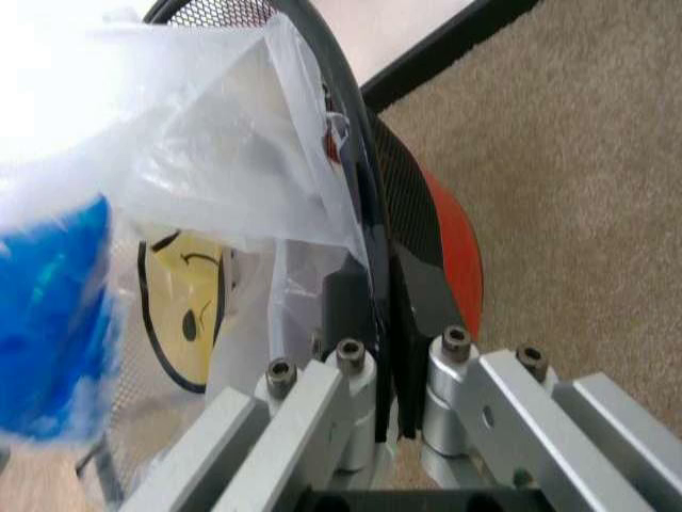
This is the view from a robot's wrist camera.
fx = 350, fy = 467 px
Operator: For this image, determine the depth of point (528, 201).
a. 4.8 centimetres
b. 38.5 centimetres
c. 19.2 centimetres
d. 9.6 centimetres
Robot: b.
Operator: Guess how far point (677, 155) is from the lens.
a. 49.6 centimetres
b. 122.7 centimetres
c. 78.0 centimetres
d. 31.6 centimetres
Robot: d.
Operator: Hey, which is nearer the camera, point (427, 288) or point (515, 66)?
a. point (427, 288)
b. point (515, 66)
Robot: a.
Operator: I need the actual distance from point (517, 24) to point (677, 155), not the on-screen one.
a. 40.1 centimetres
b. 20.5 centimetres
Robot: b.
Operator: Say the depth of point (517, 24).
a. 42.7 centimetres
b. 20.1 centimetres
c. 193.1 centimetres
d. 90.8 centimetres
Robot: a.
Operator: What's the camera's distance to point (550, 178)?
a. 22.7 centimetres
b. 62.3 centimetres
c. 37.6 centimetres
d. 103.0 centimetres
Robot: c.
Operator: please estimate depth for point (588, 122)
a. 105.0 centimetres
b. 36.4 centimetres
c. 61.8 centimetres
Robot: b.
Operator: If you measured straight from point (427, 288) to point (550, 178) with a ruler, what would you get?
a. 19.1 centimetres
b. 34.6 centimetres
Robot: b.
